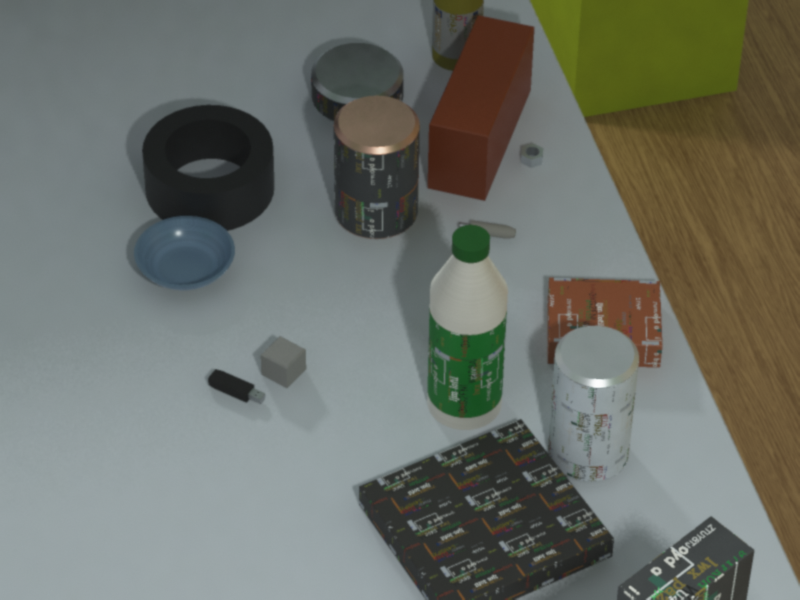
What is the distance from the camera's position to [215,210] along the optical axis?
7.863 feet

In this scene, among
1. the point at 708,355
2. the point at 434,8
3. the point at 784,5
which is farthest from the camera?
the point at 784,5

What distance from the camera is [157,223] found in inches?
94.17

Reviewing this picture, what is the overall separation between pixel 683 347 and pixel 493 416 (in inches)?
7.23

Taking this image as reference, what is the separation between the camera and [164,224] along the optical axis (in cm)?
239.4

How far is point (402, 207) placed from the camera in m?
2.390

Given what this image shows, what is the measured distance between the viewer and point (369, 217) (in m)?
2.388

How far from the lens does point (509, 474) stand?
2.193 meters

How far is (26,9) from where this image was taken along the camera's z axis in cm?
262.5

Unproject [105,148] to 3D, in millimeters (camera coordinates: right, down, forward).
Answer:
(-267, -138, 2491)

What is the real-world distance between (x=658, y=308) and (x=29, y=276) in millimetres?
543

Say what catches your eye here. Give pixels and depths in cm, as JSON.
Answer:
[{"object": "box", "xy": [486, 519], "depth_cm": 216.1}]

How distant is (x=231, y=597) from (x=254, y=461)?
140 millimetres

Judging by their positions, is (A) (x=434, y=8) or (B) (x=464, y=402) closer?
(B) (x=464, y=402)

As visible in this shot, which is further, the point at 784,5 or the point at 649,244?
the point at 784,5

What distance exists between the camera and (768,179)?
3627 millimetres

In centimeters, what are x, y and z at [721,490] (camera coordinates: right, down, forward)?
(26.0, 15.4, 221.6)

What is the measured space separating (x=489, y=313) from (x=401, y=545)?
0.195 meters
